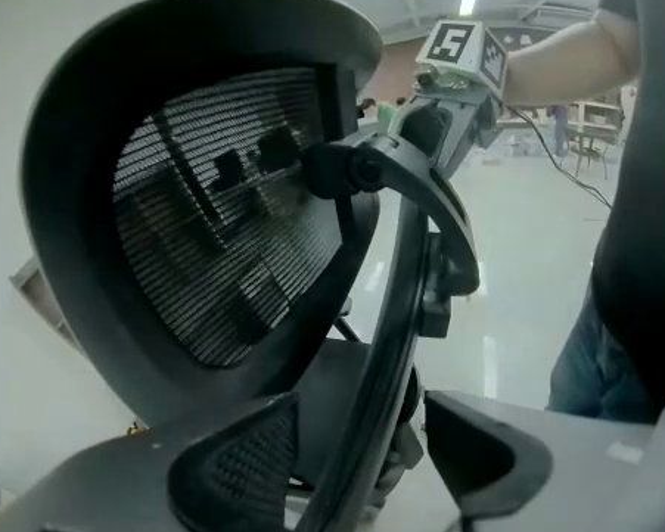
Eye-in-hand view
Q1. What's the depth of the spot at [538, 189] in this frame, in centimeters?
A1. 197.6 cm

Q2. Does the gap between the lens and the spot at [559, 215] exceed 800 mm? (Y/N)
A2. Y

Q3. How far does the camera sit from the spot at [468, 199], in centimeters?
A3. 226.2 cm

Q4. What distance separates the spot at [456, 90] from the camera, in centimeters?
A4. 20.2 cm

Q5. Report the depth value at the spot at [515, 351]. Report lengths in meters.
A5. 0.907 m

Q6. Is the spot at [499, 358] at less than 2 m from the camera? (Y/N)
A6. Y

